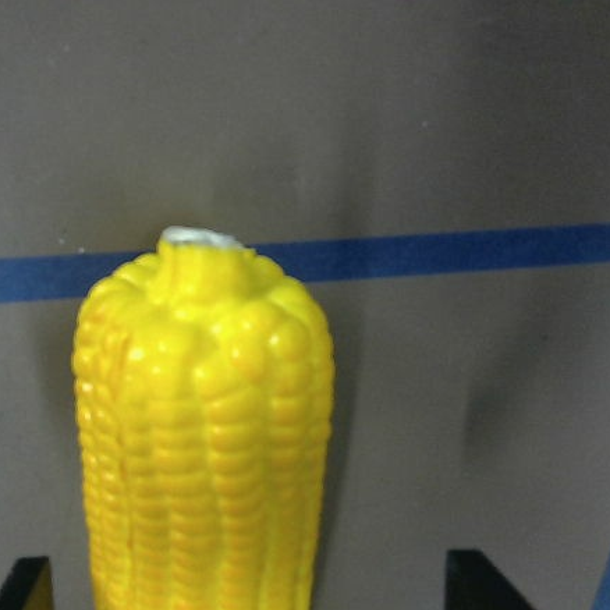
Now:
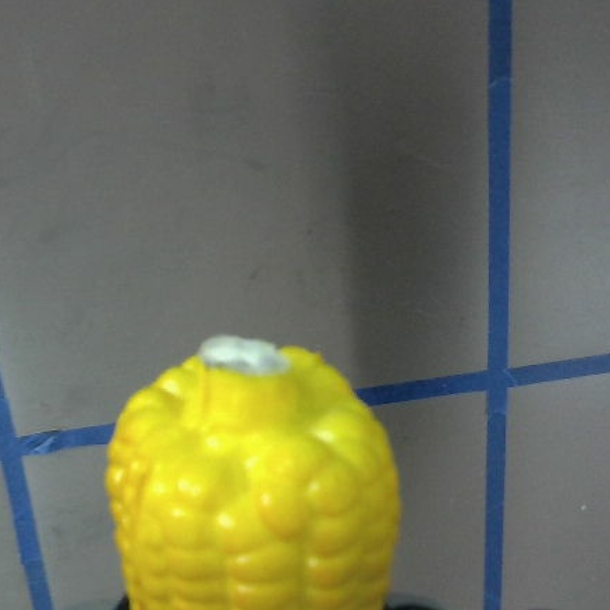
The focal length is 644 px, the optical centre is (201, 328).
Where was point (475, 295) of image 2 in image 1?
out of view
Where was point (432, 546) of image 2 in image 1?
[537, 534]
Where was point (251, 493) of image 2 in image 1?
moved
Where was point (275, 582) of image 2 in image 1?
moved
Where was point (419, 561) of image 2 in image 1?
[511, 558]
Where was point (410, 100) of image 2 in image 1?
out of view
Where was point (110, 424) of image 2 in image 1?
out of view
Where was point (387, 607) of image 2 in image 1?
on the gripper
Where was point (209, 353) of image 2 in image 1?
moved
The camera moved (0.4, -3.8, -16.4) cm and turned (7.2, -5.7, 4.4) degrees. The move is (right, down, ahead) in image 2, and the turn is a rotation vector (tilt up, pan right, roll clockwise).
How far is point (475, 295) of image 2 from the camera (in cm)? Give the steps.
Match in image 1: out of view, so can't triangulate
Depth ≈ 30.0 cm
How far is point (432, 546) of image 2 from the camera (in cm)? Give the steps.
Match in image 1: (537, 534)
Lens distortion: small
With the camera's turn undone = (537, 534) rotated by (-7.2, 5.7, -4.4) degrees = (663, 611)
Disparity in x = 663 - 432 = 231 px
Pixels from centre = 663 - 201 = 462 px
Depth = (focal length * move right - pixels from centre * move ahead) / disparity = (644 * 0.4 - 462 * (-16.4)) / 231 = (257.6 - (-7576.8)) / 231 = 7834.4 / 231 = 33.9 cm
